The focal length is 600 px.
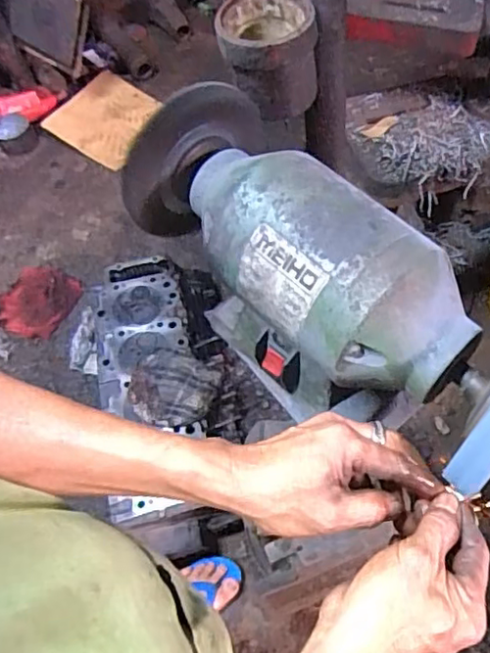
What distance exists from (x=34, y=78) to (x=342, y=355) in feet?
6.334

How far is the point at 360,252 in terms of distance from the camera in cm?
40.5

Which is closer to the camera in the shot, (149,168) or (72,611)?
(72,611)

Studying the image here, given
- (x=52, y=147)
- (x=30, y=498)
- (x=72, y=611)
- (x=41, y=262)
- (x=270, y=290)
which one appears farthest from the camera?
(x=52, y=147)

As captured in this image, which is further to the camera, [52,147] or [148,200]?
[52,147]

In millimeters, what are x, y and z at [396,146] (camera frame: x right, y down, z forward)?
(375, -444, 1417)

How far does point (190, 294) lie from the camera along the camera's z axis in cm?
149.6

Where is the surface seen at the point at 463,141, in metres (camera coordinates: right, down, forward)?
(0.552, -0.468, 1.431)

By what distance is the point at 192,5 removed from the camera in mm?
2265

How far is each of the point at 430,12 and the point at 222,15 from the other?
0.788m

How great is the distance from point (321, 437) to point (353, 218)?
6.05 inches

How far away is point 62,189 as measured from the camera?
1875 mm

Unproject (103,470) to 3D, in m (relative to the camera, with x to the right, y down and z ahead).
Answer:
(-0.083, 0.087, 0.396)

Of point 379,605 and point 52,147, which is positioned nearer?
point 379,605

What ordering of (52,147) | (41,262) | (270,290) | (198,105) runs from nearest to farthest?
1. (270,290)
2. (198,105)
3. (41,262)
4. (52,147)

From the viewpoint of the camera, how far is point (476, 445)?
1.247 feet

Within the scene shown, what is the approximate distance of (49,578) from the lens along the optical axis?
0.322 m

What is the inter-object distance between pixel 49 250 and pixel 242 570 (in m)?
0.988

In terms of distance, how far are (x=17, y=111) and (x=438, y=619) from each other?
6.449ft

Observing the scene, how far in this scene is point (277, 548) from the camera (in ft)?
3.506

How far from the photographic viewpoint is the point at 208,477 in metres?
0.391

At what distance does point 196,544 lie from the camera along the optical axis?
1.212 meters

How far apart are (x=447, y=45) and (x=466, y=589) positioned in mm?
1269
